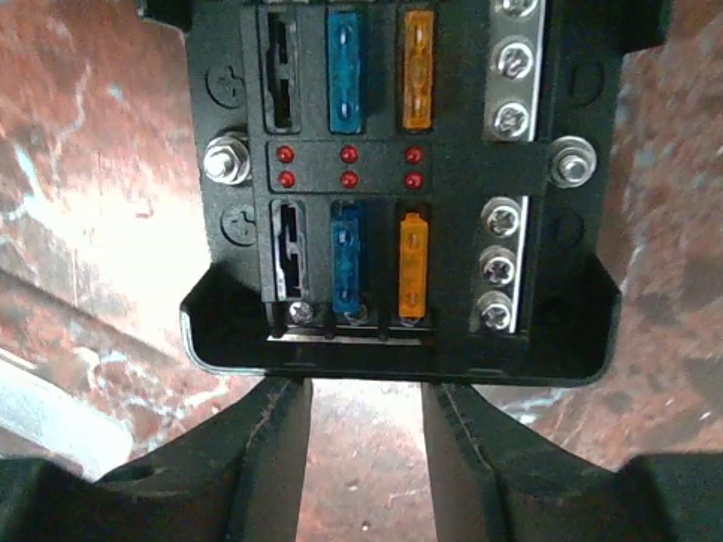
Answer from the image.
How do pixel <611, 0> and pixel <57, 3> compare, which is closer to the camera?
=> pixel <611, 0>
Say whether pixel <256, 244> sits closer to the lens than pixel <537, 18> does.
=> no
Need to know the nearer one: pixel <333, 164> or pixel <254, 311>.
=> pixel <333, 164>
camera to pixel <671, 29> distance pls
(Unit: cm)
=> 12.1 cm
how far pixel <256, 244> from pixel <671, 29>
(Unit: cm)
=> 9.6 cm
